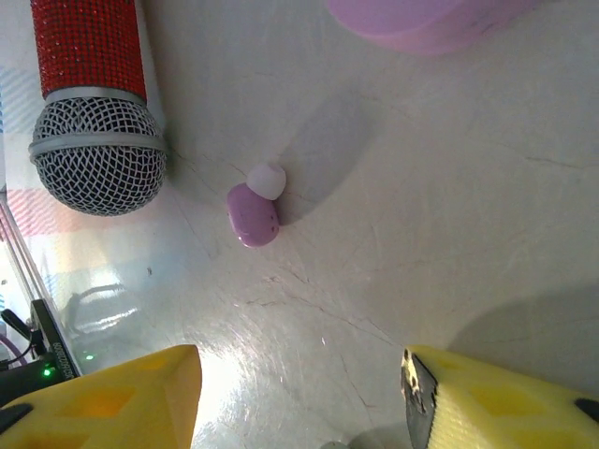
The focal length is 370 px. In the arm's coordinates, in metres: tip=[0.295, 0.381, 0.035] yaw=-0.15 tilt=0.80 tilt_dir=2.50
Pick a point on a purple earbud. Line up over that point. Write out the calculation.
Purple earbud: at (253, 215)
Going straight down, the gripper lands at: (349, 337)
Error right in the image ≈ -0.027 m
Error up in the image ≈ 0.036 m
Image right, in the arm's axes = (cos(yaw), sin(yaw)) = (cos(-0.15), sin(-0.15)) = (0.989, -0.149)
Image up, in the arm's axes = (-sin(yaw), cos(yaw)) = (0.149, 0.989)
Move = error right * image right + error up * image up = -0.027 * (0.989, -0.149) + 0.036 * (0.149, 0.989) = (-0.021, 0.040) m
New position = tip + move = (0.295, 0.381) + (-0.021, 0.040) = (0.274, 0.421) m
Distance to move = sqrt((-0.021)^2 + 0.040^2) = 0.045 m
Lined up before moving (within 0.02 m)? 0.045 >= 0.02, so no
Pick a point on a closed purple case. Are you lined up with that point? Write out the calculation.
Closed purple case: at (421, 19)
Going straight down, the gripper lands at: (349, 337)
Error right in the image ≈ 0.032 m
Error up in the image ≈ 0.073 m
Image right, in the arm's axes = (cos(yaw), sin(yaw)) = (cos(-0.15), sin(-0.15)) = (0.989, -0.149)
Image up, in the arm's axes = (-sin(yaw), cos(yaw)) = (0.149, 0.989)
Move = error right * image right + error up * image up = 0.032 * (0.989, -0.149) + 0.073 * (0.149, 0.989) = (0.043, 0.067) m
New position = tip + move = (0.295, 0.381) + (0.043, 0.067) = (0.338, 0.448) m
Distance to move = sqrt(0.043^2 + 0.067^2) = 0.080 m
Lined up (within 0.02 m)? 0.080 >= 0.02, so no
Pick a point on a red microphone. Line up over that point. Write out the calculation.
Red microphone: at (94, 112)
Going straight down, the gripper lands at: (349, 337)
Error right in the image ≈ -0.087 m
Error up in the image ≈ 0.073 m
Image right, in the arm's axes = (cos(yaw), sin(yaw)) = (cos(-0.15), sin(-0.15)) = (0.989, -0.149)
Image up, in the arm's axes = (-sin(yaw), cos(yaw)) = (0.149, 0.989)
Move = error right * image right + error up * image up = -0.087 * (0.989, -0.149) + 0.073 * (0.149, 0.989) = (-0.075, 0.085) m
New position = tip + move = (0.295, 0.381) + (-0.075, 0.085) = (0.220, 0.466) m
Distance to move = sqrt((-0.075)^2 + 0.085^2) = 0.113 m
Lined up before moving (within 0.02 m)? 0.113 >= 0.02, so no
